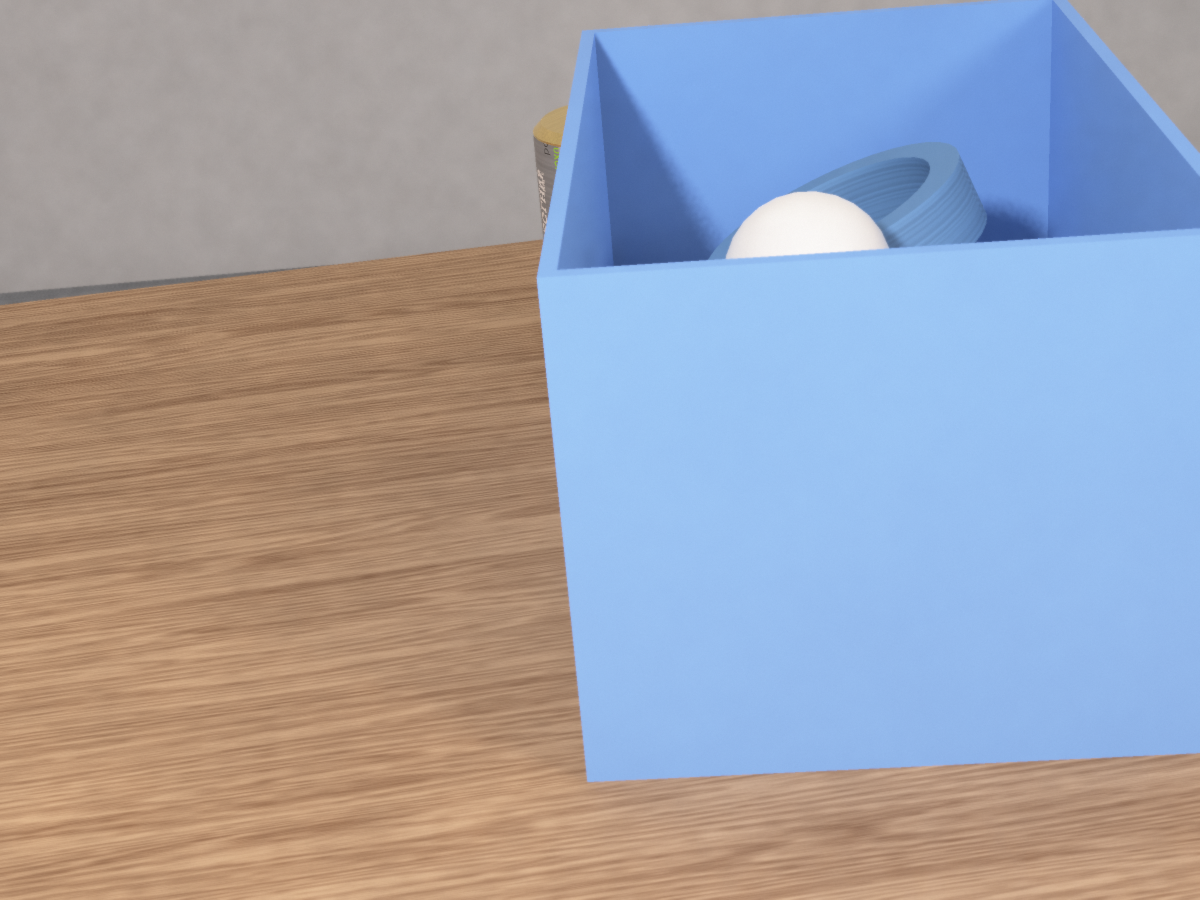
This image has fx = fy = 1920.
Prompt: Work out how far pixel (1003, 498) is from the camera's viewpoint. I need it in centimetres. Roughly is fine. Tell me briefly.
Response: Looks like 56 cm.

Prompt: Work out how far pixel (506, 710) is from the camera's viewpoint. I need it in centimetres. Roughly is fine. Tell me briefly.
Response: Looks like 65 cm.

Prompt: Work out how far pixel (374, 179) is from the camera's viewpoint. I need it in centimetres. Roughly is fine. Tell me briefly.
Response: Looks like 309 cm.

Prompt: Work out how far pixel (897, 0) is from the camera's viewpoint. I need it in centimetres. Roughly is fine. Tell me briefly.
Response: Looks like 299 cm.

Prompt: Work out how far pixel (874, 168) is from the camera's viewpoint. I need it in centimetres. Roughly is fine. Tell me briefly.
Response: Looks like 70 cm.

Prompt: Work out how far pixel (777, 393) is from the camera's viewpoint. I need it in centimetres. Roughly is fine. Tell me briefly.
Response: Looks like 55 cm.

